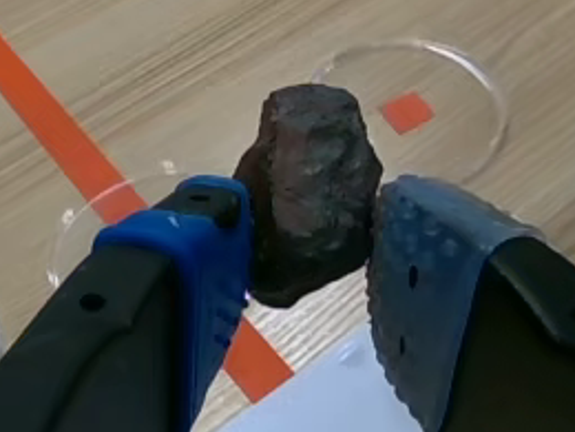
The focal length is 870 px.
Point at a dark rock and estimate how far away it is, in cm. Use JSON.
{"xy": [310, 171], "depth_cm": 14.6}
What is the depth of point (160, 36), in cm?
45.4
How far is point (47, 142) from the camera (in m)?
0.418
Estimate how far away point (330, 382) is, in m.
0.324
